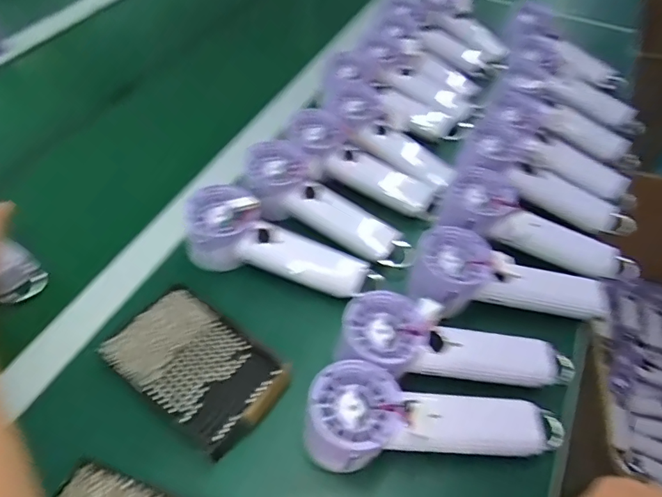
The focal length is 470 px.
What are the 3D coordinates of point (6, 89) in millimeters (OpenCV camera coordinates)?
(-592, -289, 863)

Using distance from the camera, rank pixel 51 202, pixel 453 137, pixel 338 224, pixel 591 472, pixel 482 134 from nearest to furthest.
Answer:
pixel 338 224 → pixel 482 134 → pixel 453 137 → pixel 591 472 → pixel 51 202

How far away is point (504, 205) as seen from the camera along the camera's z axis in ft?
1.526

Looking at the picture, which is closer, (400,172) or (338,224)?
(338,224)

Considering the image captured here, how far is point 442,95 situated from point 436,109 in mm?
31

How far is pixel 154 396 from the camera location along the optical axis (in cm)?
37.5

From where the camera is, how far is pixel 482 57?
0.685 meters

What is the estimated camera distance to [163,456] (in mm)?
349

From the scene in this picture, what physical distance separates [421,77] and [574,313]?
1.200 ft

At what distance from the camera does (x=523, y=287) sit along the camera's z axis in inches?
16.58

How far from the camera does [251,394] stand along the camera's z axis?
37.4cm

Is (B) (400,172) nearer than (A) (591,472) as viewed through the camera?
Yes

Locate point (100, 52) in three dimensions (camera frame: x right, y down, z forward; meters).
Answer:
(-0.446, -0.377, 0.913)

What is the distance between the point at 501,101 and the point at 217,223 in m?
0.364

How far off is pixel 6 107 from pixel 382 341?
0.887m

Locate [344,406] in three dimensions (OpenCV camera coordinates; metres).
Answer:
(0.010, 0.112, 0.335)

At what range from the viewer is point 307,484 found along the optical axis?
35.4cm

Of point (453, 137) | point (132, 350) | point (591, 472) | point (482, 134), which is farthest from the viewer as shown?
point (591, 472)

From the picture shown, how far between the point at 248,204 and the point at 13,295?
23.4 centimetres

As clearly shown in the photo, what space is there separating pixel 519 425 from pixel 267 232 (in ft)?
0.885

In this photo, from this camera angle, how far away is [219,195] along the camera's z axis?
0.455 metres

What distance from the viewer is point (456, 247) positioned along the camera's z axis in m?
0.427
